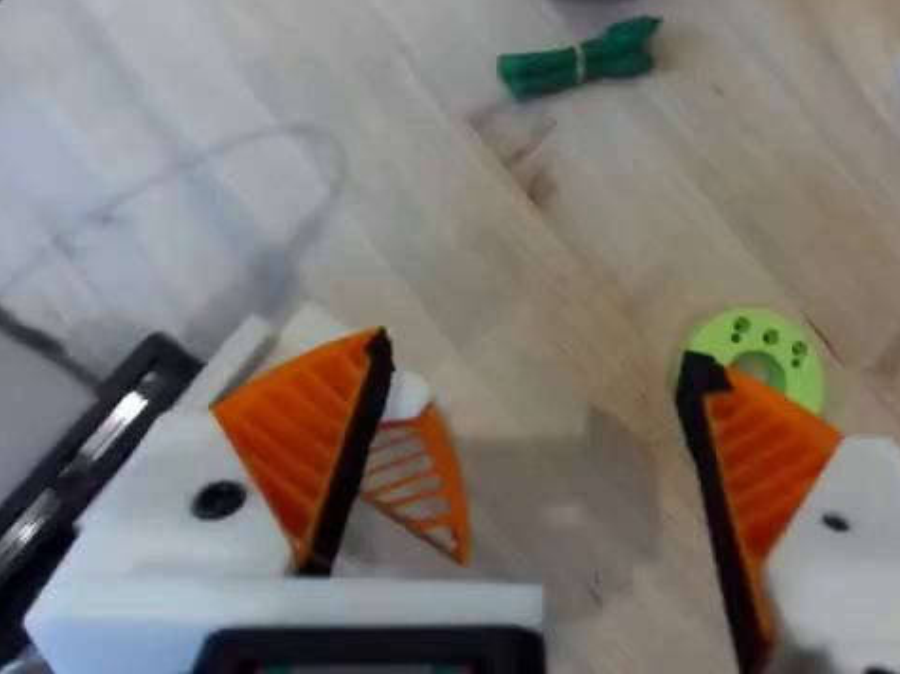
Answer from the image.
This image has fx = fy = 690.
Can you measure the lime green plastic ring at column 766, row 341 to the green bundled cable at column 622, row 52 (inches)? 7.8 in.
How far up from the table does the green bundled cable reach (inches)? 1.1 in.
